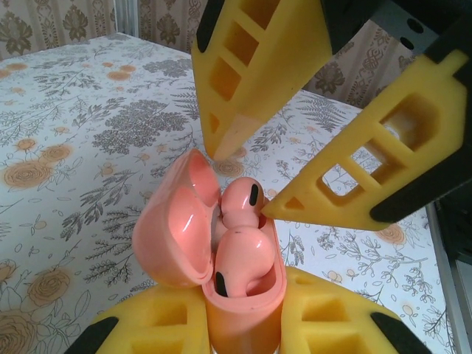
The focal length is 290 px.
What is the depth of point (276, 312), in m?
0.066
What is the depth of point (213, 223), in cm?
8.8
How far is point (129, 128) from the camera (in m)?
0.395
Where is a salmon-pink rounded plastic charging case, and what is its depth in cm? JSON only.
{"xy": [172, 231], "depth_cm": 6.2}
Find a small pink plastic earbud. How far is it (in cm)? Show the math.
Position in the image: (245, 257)
Endpoints: (214, 262), (273, 262)
Apparent size = 273 - 214 = 59 px
Actual size ~ 1.4 cm
Distance from the camera = focal length * actual size / apparent size = 290 * 1.4 / 59 = 6.9 cm
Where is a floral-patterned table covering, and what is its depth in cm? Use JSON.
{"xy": [99, 113], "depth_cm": 41.2}
